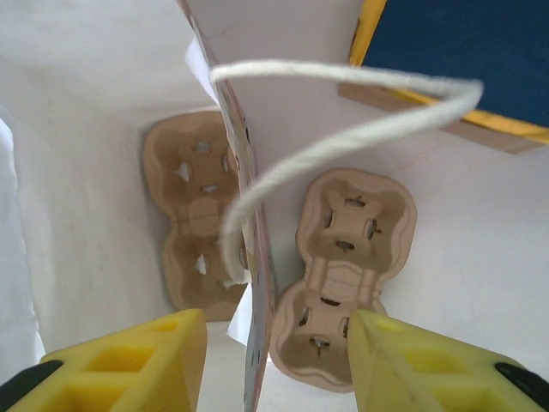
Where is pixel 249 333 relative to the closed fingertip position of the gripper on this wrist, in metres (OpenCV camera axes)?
(-0.011, 0.017, 0.040)

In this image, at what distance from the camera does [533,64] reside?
30.0cm

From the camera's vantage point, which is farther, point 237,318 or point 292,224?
point 292,224

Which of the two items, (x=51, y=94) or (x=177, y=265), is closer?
(x=51, y=94)

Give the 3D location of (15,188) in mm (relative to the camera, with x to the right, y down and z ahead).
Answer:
(-138, -9, 179)

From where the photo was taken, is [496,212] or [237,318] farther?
[496,212]

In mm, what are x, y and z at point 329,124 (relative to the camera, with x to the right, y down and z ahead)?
(64, -92, 381)

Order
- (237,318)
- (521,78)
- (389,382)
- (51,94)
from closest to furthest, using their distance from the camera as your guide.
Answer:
(389,382) → (237,318) → (51,94) → (521,78)

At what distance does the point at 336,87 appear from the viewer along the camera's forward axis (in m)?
0.381

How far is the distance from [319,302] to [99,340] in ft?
0.995

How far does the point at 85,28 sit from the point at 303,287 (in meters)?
0.263

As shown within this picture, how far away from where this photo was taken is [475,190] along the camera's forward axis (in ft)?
1.201

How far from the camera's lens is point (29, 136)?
194 millimetres

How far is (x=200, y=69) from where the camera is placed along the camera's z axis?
0.160 m

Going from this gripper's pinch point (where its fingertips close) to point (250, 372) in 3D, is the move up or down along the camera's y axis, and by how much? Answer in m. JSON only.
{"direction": "down", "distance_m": 0.031}

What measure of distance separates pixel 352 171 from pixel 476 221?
162 millimetres

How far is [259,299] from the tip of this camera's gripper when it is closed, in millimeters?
60

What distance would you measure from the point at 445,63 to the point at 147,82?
266mm

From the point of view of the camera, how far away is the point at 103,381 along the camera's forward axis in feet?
0.193

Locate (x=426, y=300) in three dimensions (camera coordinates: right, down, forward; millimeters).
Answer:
(170, 105, 370)

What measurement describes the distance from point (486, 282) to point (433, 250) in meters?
0.066

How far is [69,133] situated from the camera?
234 millimetres

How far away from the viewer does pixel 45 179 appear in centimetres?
20.2

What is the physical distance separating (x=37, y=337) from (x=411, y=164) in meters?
0.359

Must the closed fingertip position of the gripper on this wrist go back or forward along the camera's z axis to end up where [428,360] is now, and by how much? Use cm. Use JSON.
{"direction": "back", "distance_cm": 2.2}

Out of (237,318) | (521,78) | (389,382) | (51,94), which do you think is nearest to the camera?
(389,382)

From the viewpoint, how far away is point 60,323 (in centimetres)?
19.4
